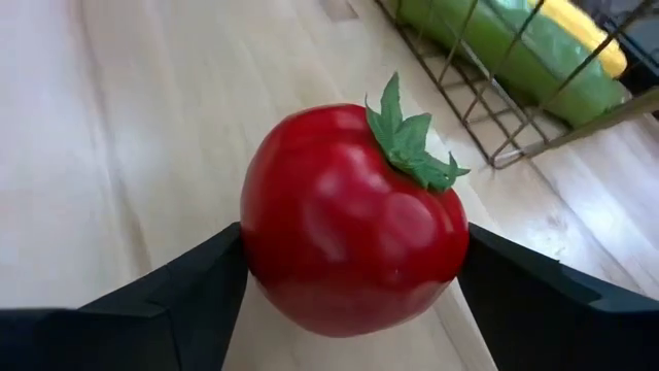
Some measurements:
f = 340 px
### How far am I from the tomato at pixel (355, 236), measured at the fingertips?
roughly 1.3 inches

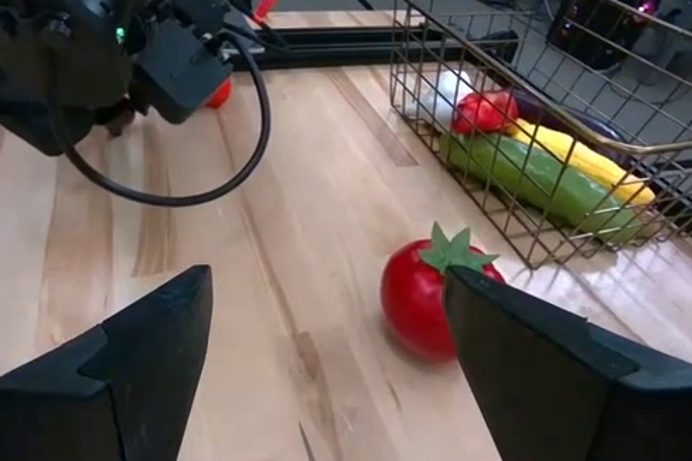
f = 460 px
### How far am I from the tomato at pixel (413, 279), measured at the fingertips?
roughly 5.7 inches

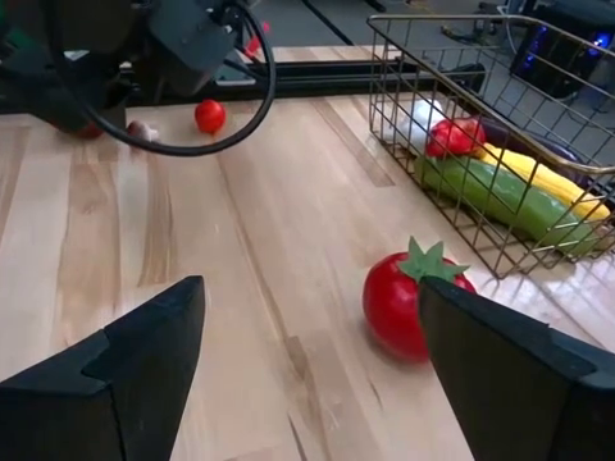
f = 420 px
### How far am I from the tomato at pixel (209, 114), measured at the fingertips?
roughly 14.7 inches

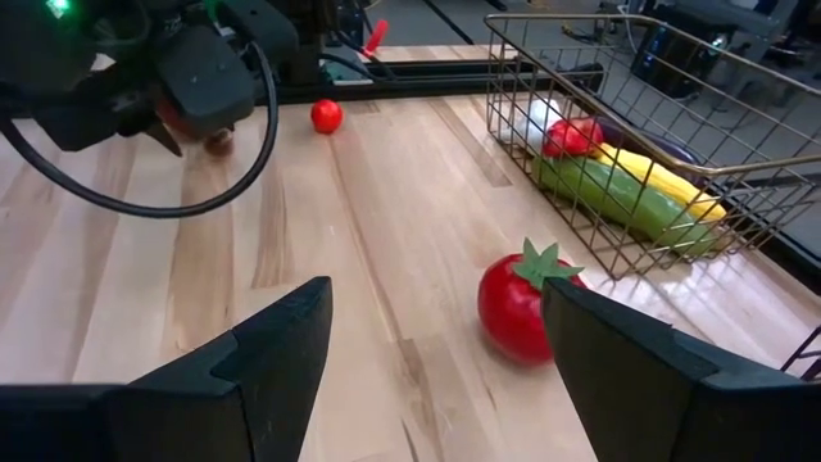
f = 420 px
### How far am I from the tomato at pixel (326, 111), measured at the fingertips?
roughly 14.7 inches

